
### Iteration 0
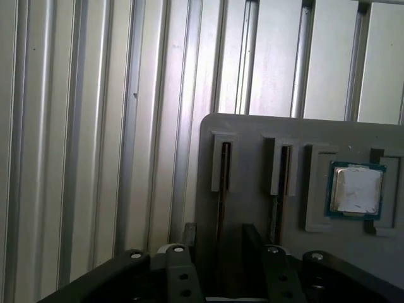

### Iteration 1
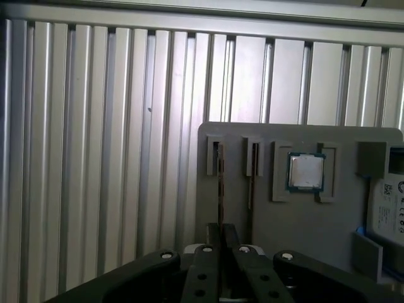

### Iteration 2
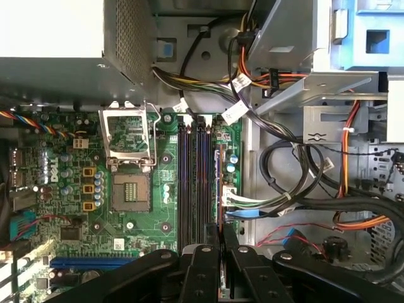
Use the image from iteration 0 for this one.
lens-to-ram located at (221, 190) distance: 0.163 metres
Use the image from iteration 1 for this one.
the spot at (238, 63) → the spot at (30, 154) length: 0.227 metres
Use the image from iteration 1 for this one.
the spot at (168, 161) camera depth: 0.251 metres
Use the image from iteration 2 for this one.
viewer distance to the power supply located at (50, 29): 0.124 metres
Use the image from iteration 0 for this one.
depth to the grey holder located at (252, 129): 0.168 metres
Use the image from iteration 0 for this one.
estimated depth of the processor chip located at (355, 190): 0.160 metres
